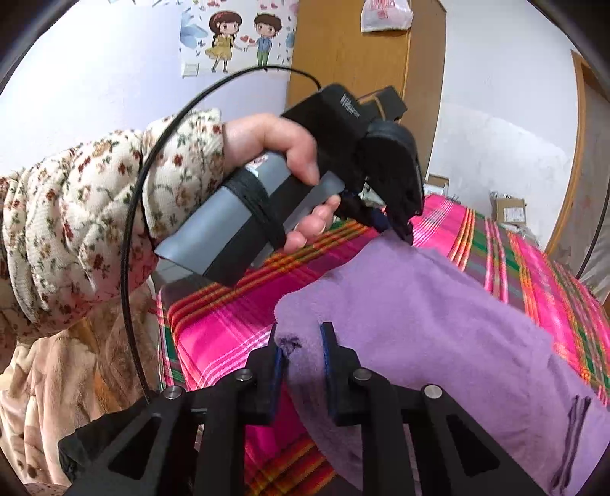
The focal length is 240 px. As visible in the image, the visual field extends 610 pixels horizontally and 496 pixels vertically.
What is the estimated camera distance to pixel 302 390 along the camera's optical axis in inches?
3.95

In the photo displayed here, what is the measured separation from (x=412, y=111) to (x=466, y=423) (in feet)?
4.13

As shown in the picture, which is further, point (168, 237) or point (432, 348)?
point (432, 348)

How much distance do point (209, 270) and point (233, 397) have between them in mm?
72

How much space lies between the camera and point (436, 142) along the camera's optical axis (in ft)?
3.85

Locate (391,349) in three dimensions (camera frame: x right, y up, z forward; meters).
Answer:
(0.055, -0.052, 0.133)

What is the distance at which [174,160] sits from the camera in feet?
0.33

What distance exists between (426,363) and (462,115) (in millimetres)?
1570

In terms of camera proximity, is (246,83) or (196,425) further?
(246,83)

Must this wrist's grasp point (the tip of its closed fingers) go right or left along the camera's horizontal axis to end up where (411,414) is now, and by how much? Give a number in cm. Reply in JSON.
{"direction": "right", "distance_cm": 3.3}

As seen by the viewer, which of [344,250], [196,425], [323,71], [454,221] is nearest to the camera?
[196,425]

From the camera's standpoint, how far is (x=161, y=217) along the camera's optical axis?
9.9 cm

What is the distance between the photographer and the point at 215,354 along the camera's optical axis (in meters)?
0.13

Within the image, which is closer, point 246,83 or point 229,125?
point 229,125

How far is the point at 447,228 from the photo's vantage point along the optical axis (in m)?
0.34

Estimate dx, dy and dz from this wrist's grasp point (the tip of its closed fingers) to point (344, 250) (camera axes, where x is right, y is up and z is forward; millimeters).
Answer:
(42, 54, 118)

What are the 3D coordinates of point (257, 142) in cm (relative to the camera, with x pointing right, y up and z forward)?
(-2.7, 7.3, 12.4)

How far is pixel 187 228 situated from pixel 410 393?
0.12 metres

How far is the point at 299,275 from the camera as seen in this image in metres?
0.20

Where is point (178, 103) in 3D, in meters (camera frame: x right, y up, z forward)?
(-0.679, 0.889, 0.917)

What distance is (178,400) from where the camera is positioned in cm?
5.7

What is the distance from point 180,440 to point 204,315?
0.367ft

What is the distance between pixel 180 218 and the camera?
10.6 centimetres

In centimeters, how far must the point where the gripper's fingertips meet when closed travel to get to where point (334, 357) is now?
4.5

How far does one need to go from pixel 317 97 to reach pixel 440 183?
1.47 metres

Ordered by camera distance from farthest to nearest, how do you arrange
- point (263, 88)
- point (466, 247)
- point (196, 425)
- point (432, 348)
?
point (263, 88) > point (466, 247) > point (432, 348) > point (196, 425)

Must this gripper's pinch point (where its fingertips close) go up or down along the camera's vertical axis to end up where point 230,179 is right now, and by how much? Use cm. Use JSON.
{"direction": "up", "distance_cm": 8.3}
